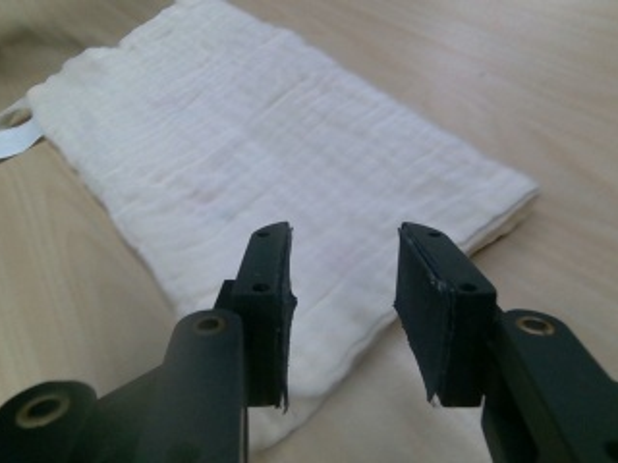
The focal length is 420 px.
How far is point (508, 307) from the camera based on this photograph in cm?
14.6

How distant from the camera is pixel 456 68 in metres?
0.225

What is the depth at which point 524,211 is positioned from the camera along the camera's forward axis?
0.534 feet

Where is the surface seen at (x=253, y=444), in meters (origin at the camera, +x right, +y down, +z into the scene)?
(-0.018, 0.069, 0.135)

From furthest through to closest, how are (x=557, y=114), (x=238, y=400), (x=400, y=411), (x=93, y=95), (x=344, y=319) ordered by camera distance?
(x=93, y=95)
(x=557, y=114)
(x=344, y=319)
(x=400, y=411)
(x=238, y=400)

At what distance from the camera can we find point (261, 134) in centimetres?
22.3

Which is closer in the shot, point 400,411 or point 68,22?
point 400,411

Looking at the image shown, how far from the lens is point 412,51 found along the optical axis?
9.51 inches

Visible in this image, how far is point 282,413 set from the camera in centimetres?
13.9

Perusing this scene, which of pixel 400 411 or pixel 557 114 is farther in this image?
pixel 557 114

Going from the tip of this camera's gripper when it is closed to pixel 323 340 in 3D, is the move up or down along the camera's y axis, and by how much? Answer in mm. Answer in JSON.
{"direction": "down", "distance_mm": 33}

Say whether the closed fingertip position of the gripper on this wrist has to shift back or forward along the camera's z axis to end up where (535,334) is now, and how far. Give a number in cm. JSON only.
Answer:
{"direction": "back", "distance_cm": 4.8}

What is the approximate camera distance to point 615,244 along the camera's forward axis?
152 millimetres

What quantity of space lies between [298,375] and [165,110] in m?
0.183

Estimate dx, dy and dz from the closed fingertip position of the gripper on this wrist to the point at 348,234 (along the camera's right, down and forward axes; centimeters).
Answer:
(0.8, -0.5, 6.4)

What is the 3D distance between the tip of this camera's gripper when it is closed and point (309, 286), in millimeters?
56

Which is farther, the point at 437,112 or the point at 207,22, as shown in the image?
the point at 207,22

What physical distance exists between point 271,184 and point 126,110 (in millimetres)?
124

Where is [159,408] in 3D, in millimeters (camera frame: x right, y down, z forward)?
(-19, 22, 53)

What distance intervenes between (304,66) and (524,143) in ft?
0.423

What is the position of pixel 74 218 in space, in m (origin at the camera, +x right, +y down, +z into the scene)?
(-0.121, -0.006, 0.215)

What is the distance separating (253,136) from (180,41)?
4.62 inches

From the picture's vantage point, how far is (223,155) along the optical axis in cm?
22.0

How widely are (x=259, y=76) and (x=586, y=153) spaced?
174mm

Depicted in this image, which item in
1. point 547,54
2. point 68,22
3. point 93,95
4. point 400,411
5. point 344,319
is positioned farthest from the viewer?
point 68,22

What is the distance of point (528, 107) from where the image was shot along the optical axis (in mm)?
199

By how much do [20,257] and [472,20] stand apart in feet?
0.919
